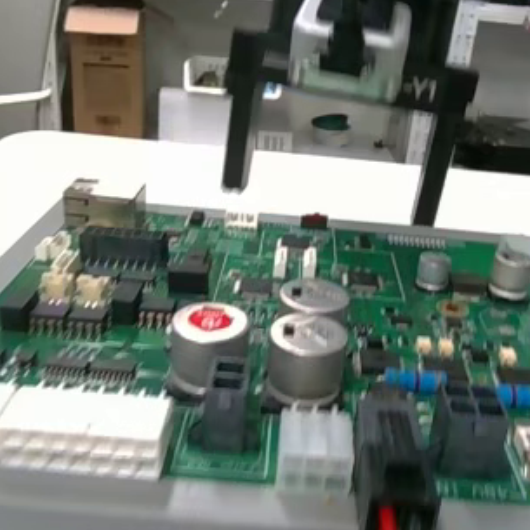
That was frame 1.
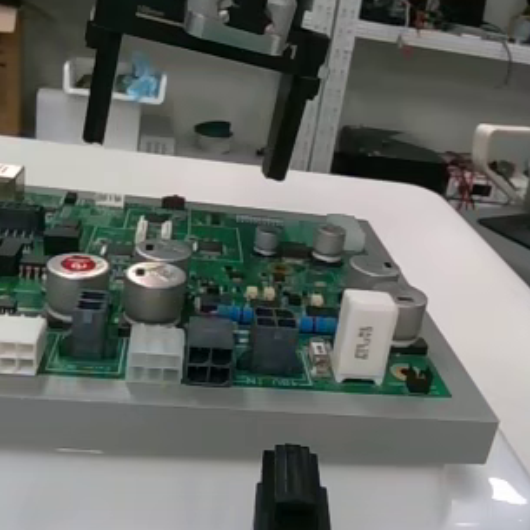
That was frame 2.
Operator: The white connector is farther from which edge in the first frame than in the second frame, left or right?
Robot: left
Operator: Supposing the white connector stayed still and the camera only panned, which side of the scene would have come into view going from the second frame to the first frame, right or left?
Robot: left
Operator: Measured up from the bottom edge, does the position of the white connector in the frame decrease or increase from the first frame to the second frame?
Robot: increase
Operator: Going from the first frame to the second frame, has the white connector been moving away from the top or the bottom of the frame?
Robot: the bottom
